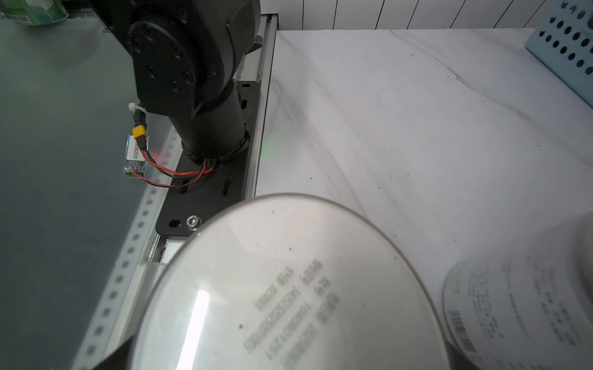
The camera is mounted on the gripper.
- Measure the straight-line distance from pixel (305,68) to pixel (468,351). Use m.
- 0.329 meters
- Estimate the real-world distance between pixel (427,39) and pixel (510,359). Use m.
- 0.410 meters
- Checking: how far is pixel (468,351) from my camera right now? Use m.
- 0.131 meters
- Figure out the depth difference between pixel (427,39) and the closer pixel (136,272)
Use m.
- 0.177 meters
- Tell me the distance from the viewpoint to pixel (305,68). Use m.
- 0.310 meters
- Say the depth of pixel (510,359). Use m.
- 0.108 meters
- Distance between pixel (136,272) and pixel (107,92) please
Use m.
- 0.259 meters
